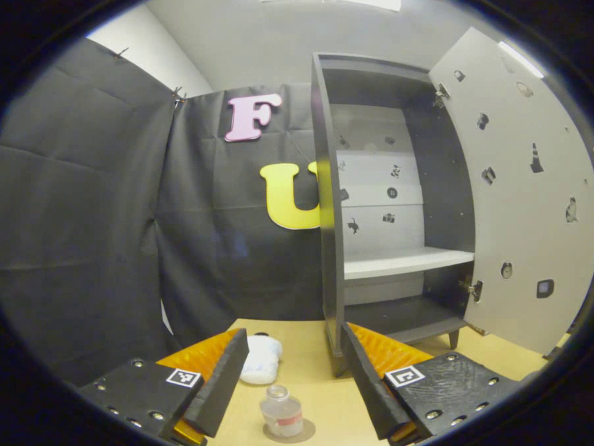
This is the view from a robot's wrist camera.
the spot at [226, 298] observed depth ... 87.1 cm.
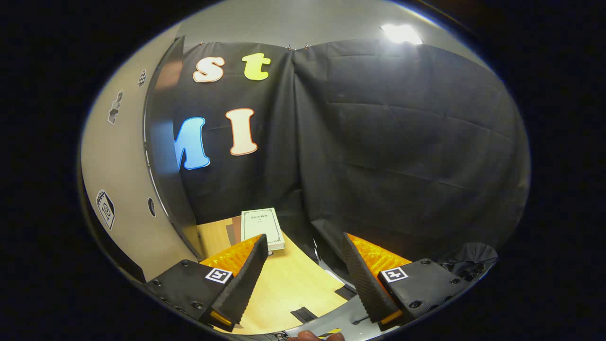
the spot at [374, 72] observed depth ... 55.1 cm.
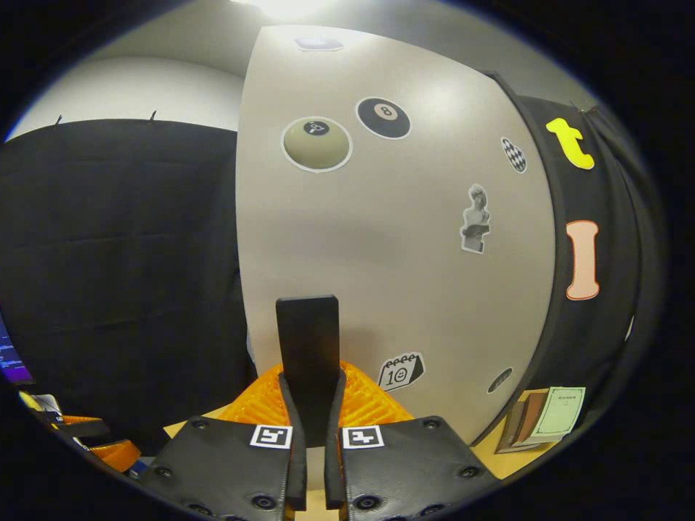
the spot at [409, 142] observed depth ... 15.4 cm.
